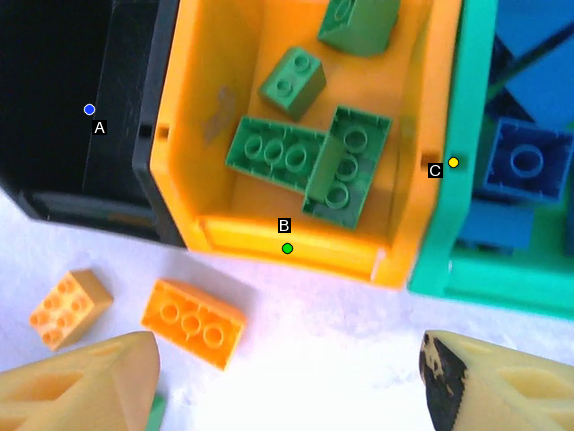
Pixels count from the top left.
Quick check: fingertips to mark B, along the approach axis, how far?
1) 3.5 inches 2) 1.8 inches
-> 1)
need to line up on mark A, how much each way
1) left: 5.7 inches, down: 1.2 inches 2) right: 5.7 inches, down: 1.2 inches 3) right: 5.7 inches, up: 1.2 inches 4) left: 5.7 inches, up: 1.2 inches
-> 4)
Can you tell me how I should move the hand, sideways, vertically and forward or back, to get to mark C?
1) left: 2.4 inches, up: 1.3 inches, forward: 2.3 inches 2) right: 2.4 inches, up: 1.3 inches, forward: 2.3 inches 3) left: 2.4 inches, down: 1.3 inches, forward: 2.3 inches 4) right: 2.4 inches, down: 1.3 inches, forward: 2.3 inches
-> 2)
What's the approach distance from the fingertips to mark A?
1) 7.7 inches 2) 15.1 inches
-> 1)
